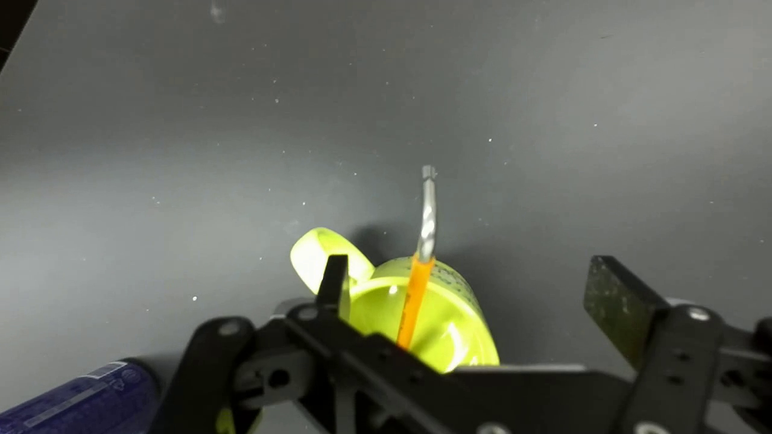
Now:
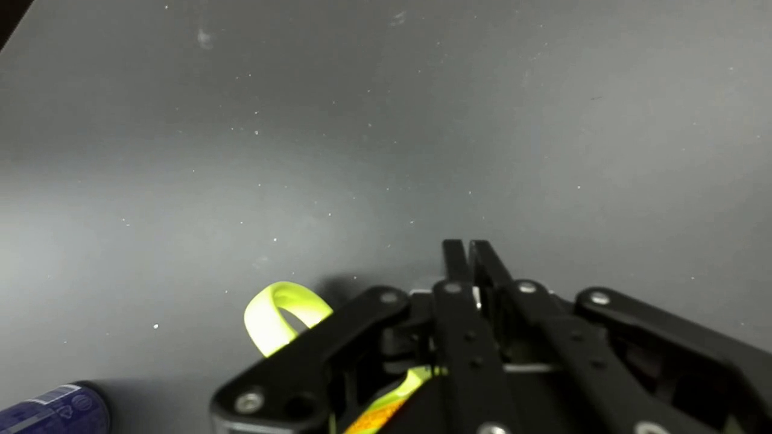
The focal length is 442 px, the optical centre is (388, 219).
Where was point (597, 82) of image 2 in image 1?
[605, 21]
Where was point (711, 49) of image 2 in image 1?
out of view
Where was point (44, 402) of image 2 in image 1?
[97, 377]
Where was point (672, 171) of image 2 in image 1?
[684, 100]
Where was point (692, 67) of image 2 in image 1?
out of view
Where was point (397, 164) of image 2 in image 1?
[416, 118]
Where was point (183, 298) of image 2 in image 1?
[218, 269]
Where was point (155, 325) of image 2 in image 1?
[194, 298]
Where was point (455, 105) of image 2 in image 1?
[468, 55]
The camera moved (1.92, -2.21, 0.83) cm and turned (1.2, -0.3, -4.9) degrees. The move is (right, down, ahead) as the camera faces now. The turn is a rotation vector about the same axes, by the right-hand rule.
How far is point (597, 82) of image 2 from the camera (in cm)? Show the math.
Same point in image 1: (605, 21)
Lens distortion: small
Without the rotation = (605, 21) rotated by (-1.2, 0.3, 4.9) degrees = (622, 51)
Parallax in y = 51 - 82 = -31 px
Pixels from centre = 51 - 219 = -168 px
Depth = (focal length * move down - pixels from centre * move ahead) / parallax = (442 * (-2.21) - (-168) * 0.83) / (-31) = (-976.82 - (-139.44)) / (-31) = -837.38 / (-31) = 27.0 cm
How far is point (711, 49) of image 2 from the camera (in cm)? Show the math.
Same point in image 1: out of view, so can't triangulate
Estimated depth ~ 25.3 cm
